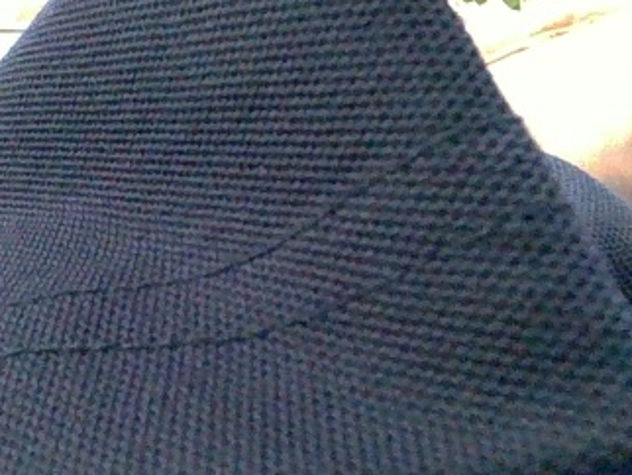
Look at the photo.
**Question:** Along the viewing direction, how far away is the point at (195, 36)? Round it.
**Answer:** 7cm.

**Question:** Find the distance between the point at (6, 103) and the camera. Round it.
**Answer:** 7cm.

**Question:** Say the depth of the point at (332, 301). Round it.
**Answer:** 6cm.

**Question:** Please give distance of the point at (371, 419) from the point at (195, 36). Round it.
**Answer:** 4cm.

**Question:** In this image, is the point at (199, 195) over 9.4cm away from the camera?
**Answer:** No.

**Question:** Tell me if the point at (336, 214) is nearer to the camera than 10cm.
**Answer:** Yes.

